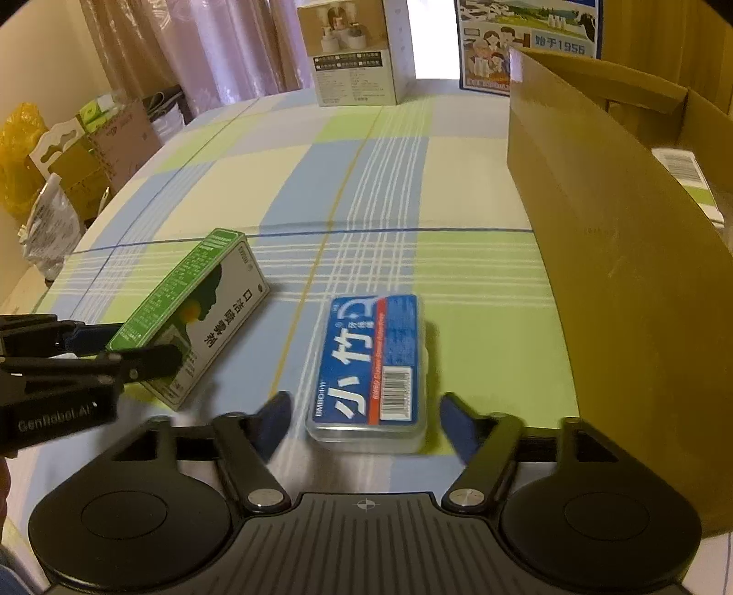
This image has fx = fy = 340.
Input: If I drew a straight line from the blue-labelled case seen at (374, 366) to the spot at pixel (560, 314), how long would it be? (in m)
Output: The distance from the blue-labelled case seen at (374, 366) to the spot at pixel (560, 314) is 0.131 m.
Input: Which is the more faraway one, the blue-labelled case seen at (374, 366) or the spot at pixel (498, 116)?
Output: Ranking the blue-labelled case seen at (374, 366) and the spot at pixel (498, 116) by depth, the farther comes out as the spot at pixel (498, 116).
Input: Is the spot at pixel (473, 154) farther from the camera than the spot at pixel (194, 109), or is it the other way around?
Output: Of the spot at pixel (473, 154) and the spot at pixel (194, 109), the camera is farther from the spot at pixel (194, 109).
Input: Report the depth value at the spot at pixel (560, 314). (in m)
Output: The spot at pixel (560, 314) is at a depth of 0.194 m.
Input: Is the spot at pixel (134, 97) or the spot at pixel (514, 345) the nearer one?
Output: Comparing the spot at pixel (134, 97) with the spot at pixel (514, 345), the nearer to the camera is the spot at pixel (514, 345).
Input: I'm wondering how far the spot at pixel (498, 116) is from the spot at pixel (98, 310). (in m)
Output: The direct distance between the spot at pixel (98, 310) and the spot at pixel (498, 116) works out to 0.547 m.
